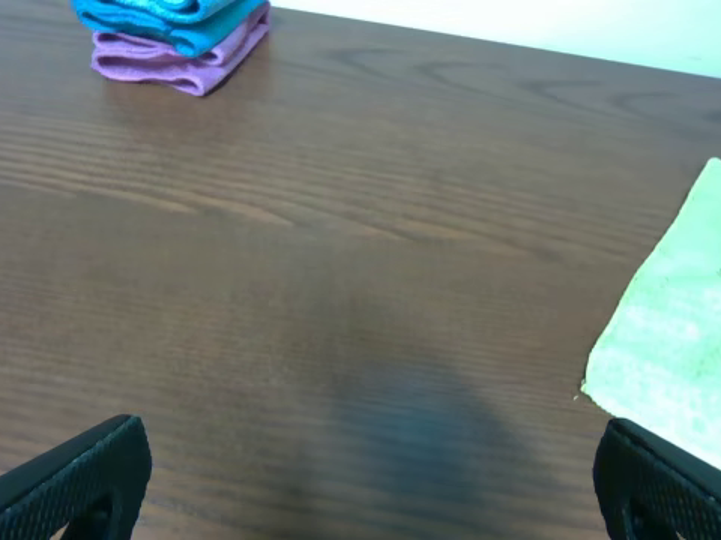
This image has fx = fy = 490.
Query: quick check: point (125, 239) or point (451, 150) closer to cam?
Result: Point (125, 239)
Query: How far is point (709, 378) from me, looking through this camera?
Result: 274 mm
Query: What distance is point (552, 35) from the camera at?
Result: 570 mm
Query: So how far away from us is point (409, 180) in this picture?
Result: 365 mm
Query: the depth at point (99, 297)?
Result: 262 mm
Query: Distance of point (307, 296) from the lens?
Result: 280 mm
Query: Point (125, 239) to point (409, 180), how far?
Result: 197 mm
